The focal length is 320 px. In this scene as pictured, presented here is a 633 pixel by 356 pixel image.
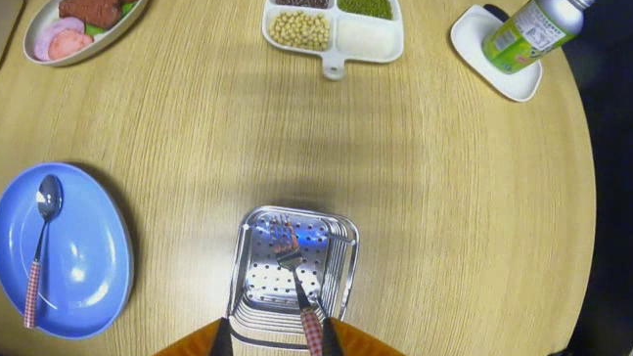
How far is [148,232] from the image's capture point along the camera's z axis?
268 mm

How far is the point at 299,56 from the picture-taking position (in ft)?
1.028

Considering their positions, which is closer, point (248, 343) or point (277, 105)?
point (248, 343)

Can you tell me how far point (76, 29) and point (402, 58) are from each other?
40.1cm

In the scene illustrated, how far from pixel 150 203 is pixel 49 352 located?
0.260 meters

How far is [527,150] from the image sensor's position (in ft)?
1.061

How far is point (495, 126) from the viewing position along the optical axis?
0.322m

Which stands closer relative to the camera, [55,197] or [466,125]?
[55,197]

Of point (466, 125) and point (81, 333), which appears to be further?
point (466, 125)

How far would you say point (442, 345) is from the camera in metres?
0.269

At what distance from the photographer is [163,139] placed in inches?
11.22

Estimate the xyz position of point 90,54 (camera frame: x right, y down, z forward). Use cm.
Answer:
(-25.5, -17.4, 27.9)

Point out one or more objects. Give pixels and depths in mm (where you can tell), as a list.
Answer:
- spoon (37, 254): 228 mm
- small white dish (474, 32): 335 mm
- blue plate (88, 267): 247 mm
- green-labelled bottle (535, 29)
- steel wire cutlery holder (248, 225)
- fork (313, 345)

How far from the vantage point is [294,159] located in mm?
294

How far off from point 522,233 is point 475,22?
0.305 m

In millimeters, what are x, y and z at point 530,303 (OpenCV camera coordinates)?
(261, 161, 289)

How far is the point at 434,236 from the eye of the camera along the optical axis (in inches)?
11.53

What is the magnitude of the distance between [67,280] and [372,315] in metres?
0.312
